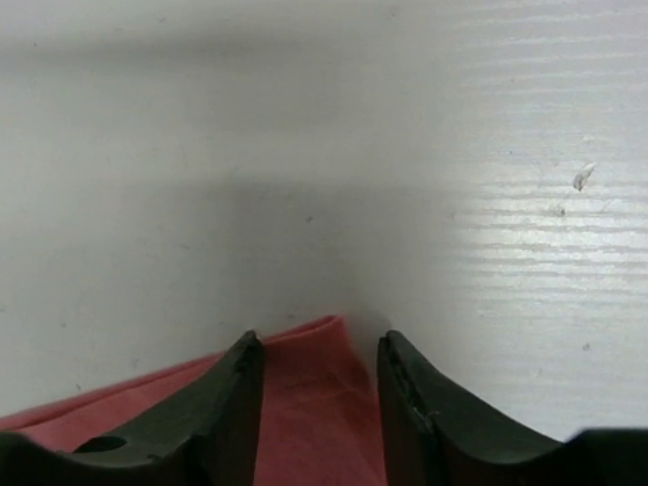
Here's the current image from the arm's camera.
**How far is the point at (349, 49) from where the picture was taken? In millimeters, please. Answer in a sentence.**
In this image, the depth of the point at (349, 49) is roughly 146 millimeters.

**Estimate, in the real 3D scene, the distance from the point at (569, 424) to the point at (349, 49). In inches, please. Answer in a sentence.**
Measured in 3D, the distance from the point at (569, 424) to the point at (349, 49) is 4.8 inches.

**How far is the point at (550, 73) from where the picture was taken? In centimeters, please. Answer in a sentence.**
In camera coordinates, the point at (550, 73) has a depth of 14.1 centimeters.

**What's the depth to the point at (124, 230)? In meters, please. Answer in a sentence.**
Seen from the camera, the point at (124, 230) lies at a depth of 0.160 meters.

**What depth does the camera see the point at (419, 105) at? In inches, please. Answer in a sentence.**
Along the camera's viewing axis, the point at (419, 105) is 5.7 inches out.

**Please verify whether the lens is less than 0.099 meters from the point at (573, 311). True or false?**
False

